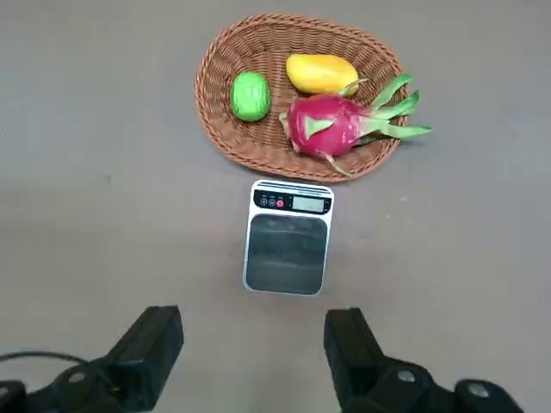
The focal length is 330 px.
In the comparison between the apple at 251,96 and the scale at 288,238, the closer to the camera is the apple.
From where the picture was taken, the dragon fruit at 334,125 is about 48 cm away.
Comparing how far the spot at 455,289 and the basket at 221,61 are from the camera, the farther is the spot at 455,289.
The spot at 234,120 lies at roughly 59 cm from the camera.
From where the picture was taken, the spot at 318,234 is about 60 cm away.
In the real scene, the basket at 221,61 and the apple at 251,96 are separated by 9 cm, point to point.
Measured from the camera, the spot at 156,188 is 61 cm away.
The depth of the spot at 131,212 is 62 cm.
